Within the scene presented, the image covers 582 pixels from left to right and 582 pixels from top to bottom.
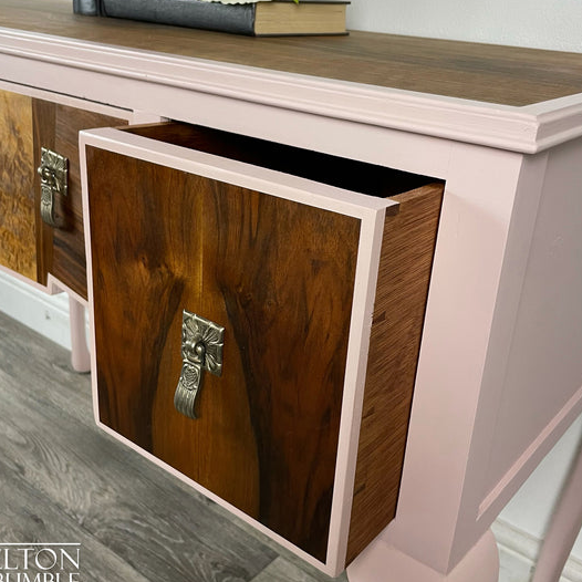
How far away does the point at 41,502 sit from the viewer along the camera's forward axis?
1.13m

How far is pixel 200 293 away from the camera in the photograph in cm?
43

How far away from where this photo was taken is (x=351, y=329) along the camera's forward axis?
361mm

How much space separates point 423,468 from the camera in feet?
1.44

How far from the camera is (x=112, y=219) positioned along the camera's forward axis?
47 centimetres

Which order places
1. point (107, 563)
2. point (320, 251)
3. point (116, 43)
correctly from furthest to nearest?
point (107, 563) > point (116, 43) > point (320, 251)

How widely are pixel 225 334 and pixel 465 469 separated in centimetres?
16

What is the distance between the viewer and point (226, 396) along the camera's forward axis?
441 millimetres

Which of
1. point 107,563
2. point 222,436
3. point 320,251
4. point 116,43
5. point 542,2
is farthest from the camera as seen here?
point 107,563

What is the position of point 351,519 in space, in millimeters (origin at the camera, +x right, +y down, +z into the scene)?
(35, 133, 419)

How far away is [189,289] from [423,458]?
0.58 feet

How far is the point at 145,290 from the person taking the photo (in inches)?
18.4

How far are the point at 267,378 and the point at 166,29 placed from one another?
0.44 meters

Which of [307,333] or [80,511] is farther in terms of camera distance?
[80,511]

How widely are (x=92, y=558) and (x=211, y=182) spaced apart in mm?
820

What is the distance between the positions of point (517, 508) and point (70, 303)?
89 cm

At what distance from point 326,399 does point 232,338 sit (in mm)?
72

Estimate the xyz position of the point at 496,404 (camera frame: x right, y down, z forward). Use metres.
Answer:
(0.12, 0.07, 0.43)

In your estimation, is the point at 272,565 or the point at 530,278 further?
the point at 272,565

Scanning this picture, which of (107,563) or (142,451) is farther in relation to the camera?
(107,563)

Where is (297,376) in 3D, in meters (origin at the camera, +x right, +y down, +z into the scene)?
(0.00, 0.05, 0.40)

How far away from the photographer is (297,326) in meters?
0.39

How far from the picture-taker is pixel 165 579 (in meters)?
1.01
